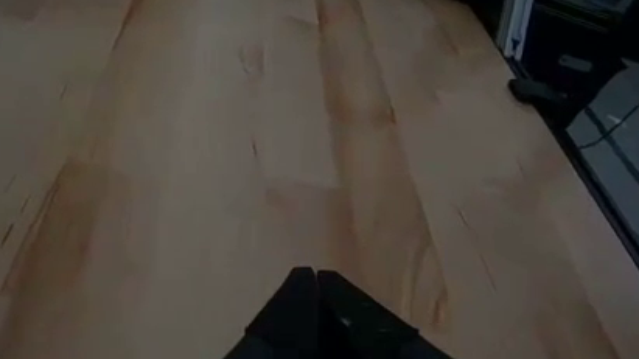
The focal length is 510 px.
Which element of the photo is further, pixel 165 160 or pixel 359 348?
pixel 165 160

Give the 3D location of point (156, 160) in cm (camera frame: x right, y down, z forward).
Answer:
(-7.8, -0.9, 23.6)

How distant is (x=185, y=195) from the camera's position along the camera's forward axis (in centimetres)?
22.7

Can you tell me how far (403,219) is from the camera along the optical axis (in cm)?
27.3

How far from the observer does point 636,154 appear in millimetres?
2643

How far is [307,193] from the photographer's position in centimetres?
25.9

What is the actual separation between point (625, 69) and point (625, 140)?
2386 mm

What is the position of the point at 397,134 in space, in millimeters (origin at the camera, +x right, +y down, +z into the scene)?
(49, -29, 333)

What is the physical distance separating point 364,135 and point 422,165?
0.040 m

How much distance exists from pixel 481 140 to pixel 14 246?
30.2 cm

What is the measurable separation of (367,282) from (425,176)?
4.02 inches

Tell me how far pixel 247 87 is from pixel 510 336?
0.653 ft

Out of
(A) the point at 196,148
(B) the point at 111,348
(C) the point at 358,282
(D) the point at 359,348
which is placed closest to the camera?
(D) the point at 359,348

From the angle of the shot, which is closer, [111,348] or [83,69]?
[111,348]

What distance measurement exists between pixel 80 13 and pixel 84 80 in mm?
70

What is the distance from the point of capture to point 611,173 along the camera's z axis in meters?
2.398

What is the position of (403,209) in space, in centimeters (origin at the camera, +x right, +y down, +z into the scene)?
(4.5, 1.6, 28.0)

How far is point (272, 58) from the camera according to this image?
13.62 inches

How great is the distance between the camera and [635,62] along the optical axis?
0.662m

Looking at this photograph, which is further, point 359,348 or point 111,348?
point 111,348

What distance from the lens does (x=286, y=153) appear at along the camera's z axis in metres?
0.278

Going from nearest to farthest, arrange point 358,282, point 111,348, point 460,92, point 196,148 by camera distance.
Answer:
point 111,348, point 358,282, point 196,148, point 460,92

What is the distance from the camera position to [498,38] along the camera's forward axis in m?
0.527
